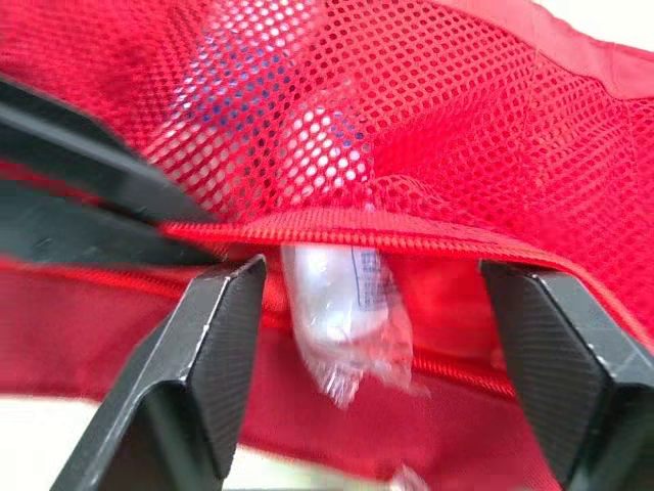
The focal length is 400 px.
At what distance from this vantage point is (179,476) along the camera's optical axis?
2.39 inches

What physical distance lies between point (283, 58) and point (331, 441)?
0.116 meters

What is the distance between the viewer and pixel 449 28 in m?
0.137

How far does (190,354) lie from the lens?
6.1 cm

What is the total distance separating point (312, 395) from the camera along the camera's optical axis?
11.7 cm

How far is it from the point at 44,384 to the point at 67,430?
0.015 metres

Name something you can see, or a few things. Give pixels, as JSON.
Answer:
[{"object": "clear-wrapped packet", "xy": [343, 306]}]

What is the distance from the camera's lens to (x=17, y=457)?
0.352 ft

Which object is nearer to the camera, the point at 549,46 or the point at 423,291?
the point at 423,291

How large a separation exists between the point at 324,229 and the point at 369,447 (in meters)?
0.069

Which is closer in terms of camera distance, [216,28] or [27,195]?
[27,195]

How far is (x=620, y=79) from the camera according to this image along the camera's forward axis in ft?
0.511

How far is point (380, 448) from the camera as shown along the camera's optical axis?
0.117 meters

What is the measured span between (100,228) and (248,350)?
4.0cm

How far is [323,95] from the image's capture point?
0.397ft

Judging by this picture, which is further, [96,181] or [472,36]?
[472,36]

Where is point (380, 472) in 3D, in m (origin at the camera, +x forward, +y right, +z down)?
(0.116, 0.015, 0.066)

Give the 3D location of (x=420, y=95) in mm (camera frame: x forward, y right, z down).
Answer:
(127, 29, -48)
